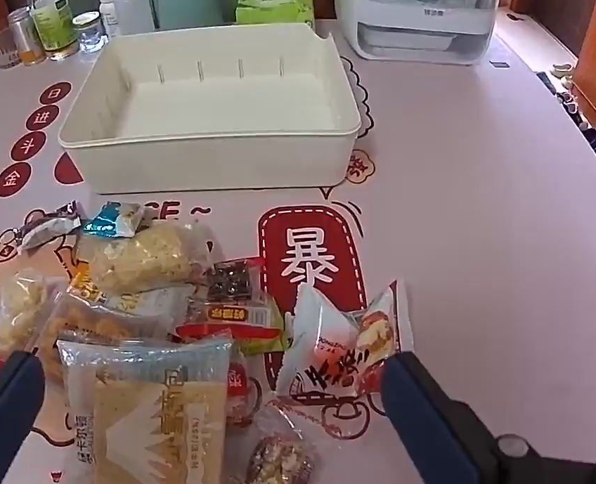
Estimate the distance from the camera to the point at (217, 331).
(A) 13.0 inches (B) 25.1 inches
Answer: A
From where this photo was taken, how far away is the point at (136, 453)?
(A) 9.6 inches (B) 5.9 inches
Answer: A
The point at (469, 355) and the point at (494, 152): which is further from the camera?
(A) the point at (469, 355) (B) the point at (494, 152)
Answer: B
Okay, the point at (526, 59) versus the point at (384, 272): which one's closer to the camera?
(A) the point at (384, 272) (B) the point at (526, 59)
Answer: A
What's the camera depth reading for the point at (458, 341)?
(A) 21.1 inches (B) 9.8 inches (C) 6.6 inches (D) 14.3 inches
Answer: D
